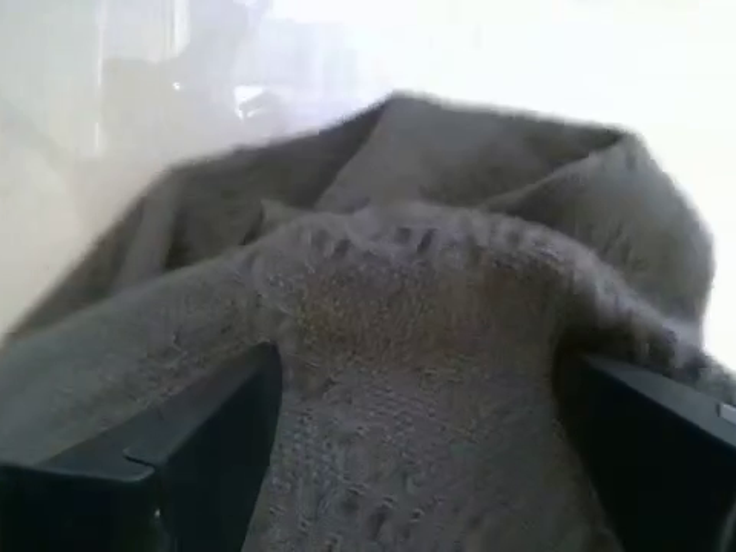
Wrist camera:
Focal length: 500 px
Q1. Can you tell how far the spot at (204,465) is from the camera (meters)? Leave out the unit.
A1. 0.068

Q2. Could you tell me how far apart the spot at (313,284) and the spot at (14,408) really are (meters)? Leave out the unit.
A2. 0.071

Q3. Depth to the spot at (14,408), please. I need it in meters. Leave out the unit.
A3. 0.107

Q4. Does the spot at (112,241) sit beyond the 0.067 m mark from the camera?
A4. yes

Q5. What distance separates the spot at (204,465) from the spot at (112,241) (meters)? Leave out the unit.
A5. 0.109

